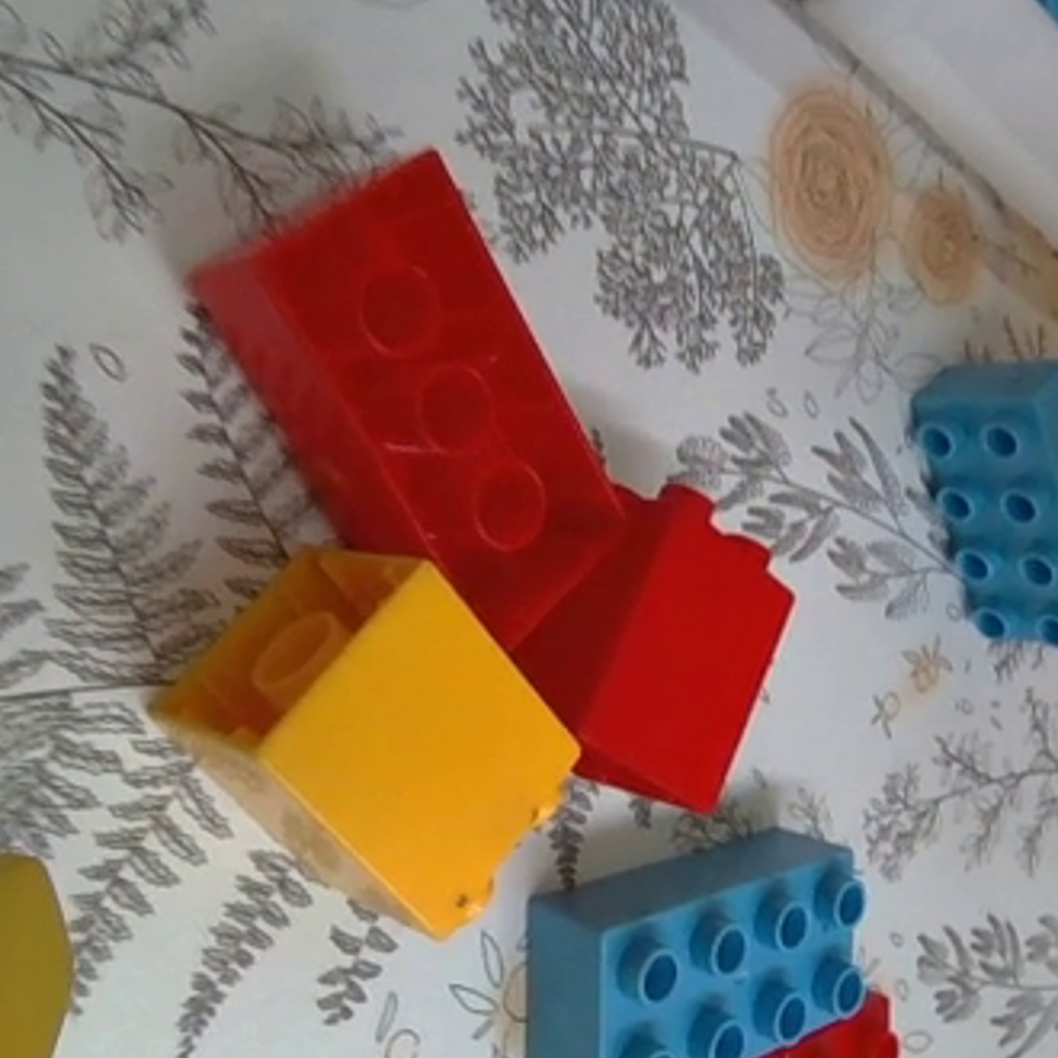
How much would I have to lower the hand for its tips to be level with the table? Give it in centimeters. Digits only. 9.8
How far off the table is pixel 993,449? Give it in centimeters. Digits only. 1.9
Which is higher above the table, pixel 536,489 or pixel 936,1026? pixel 536,489
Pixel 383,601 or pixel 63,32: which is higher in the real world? pixel 383,601
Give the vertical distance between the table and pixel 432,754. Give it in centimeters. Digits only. 3.2
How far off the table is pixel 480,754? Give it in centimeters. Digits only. 3.1
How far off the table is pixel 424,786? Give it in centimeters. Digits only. 3.2
